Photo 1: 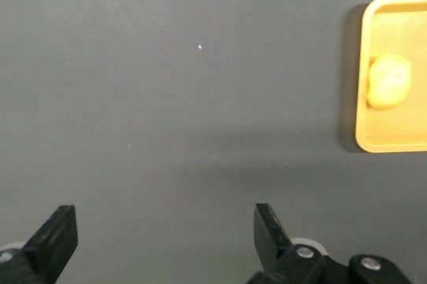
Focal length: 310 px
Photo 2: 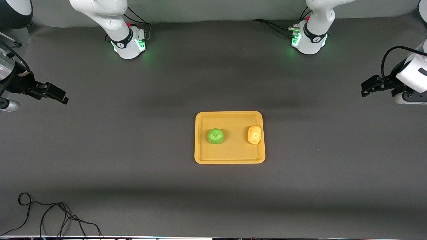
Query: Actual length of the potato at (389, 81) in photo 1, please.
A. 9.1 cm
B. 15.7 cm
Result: A
